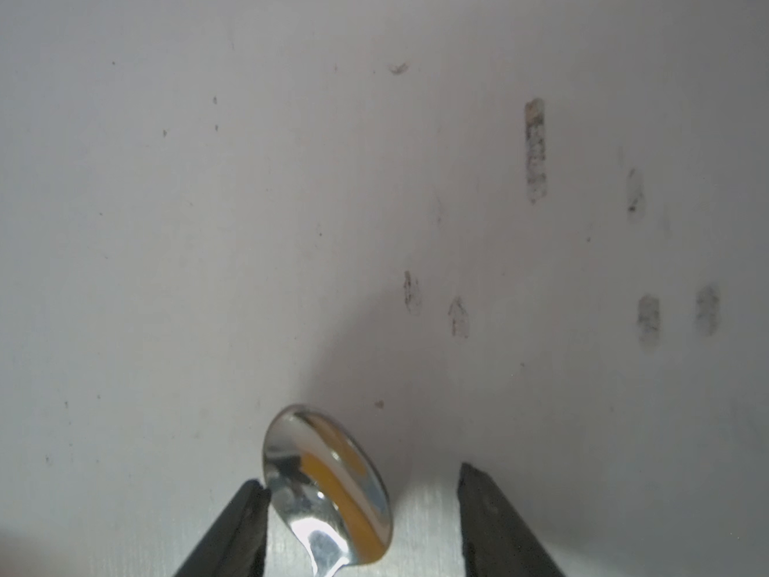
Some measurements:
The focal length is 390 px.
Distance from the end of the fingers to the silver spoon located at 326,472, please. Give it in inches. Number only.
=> 0.3
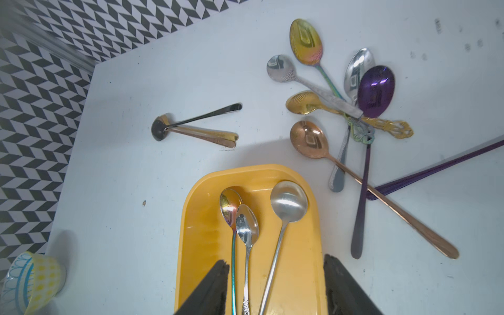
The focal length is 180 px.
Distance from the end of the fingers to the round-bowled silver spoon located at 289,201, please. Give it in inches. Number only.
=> 4.3
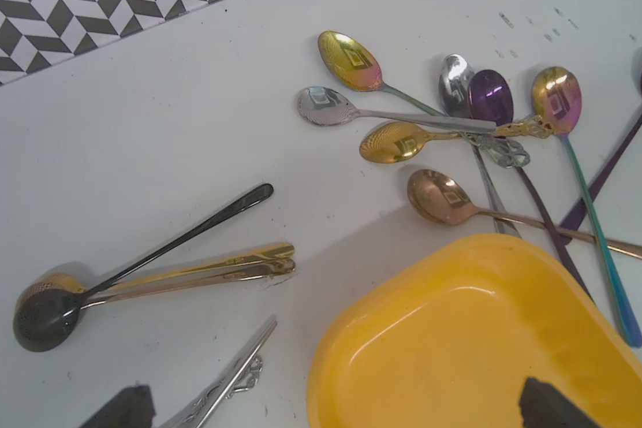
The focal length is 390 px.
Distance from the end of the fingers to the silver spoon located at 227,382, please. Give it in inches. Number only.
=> 8.0
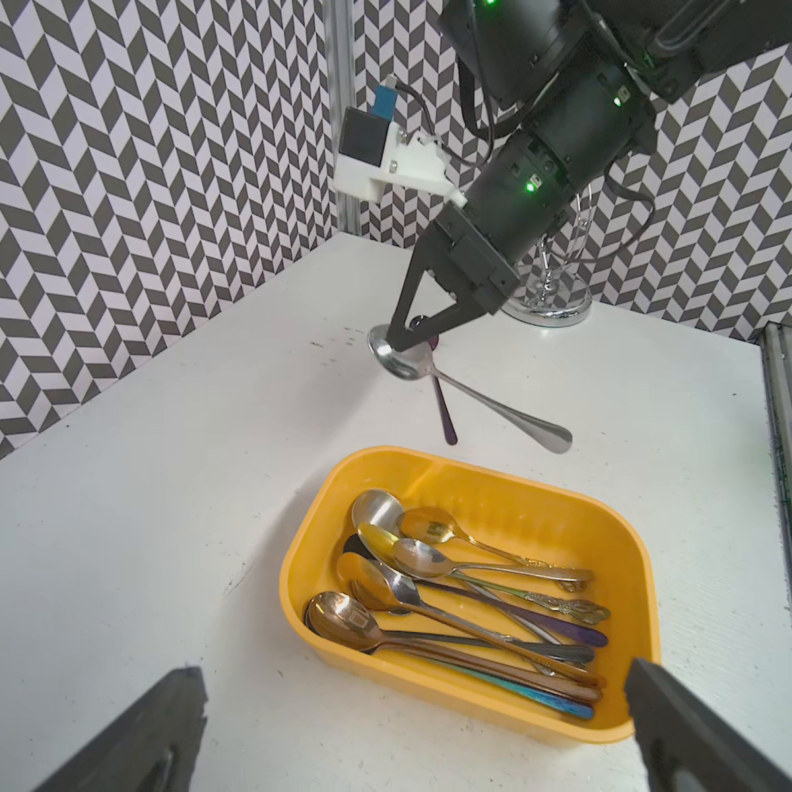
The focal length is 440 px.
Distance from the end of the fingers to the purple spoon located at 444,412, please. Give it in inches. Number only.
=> 15.8
